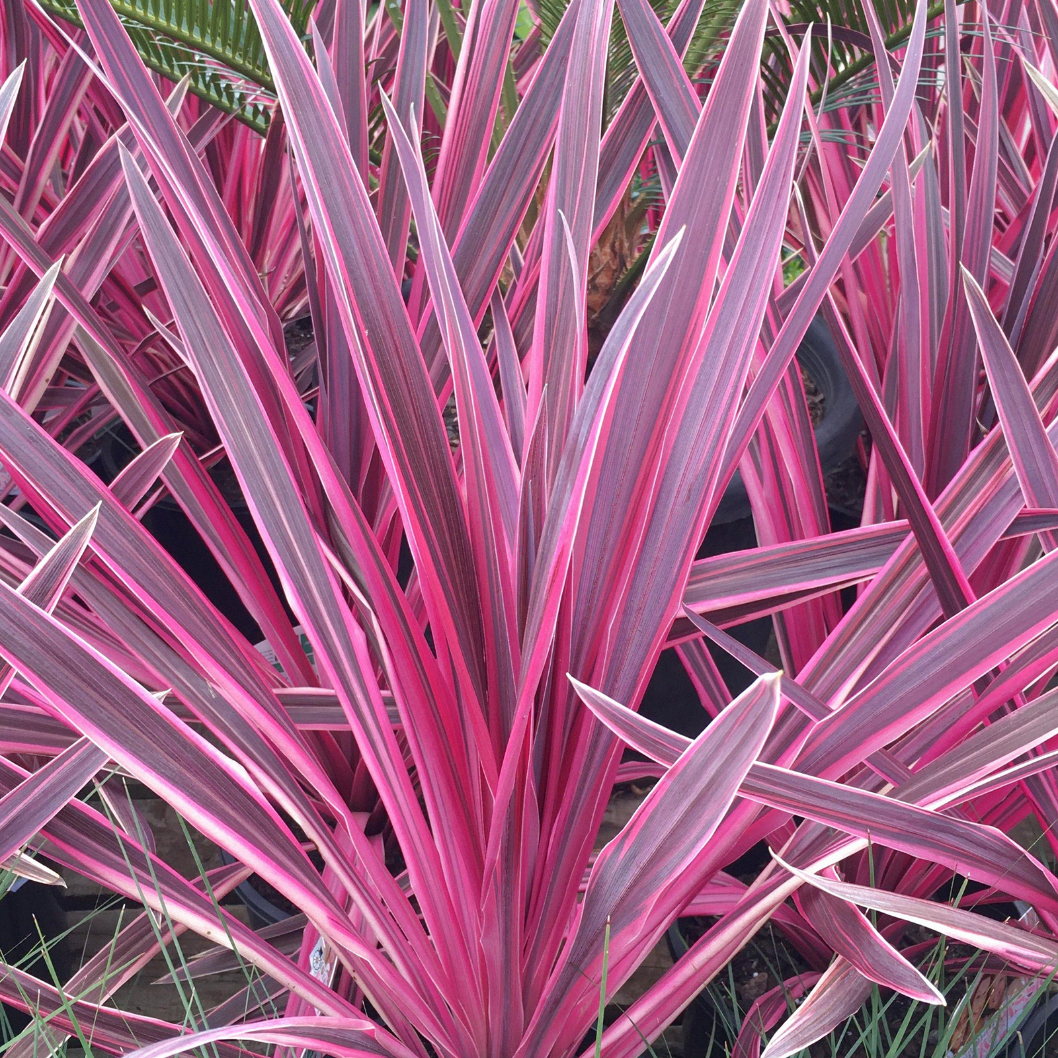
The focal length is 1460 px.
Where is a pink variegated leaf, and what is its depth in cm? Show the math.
Location: (291, 553)
Edge pixels: (132, 172), (424, 952)
Span in pixels = sqrt((424 - 132)^2 + (952 - 172)^2) = 833 px
Physical span: about 48.0 cm
Depth = focal length * physical span / span in pixels = 1460 * 48.0 / 833 = 84.1 cm
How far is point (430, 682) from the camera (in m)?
0.85
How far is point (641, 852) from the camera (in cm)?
78.4
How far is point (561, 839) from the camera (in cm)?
85.8
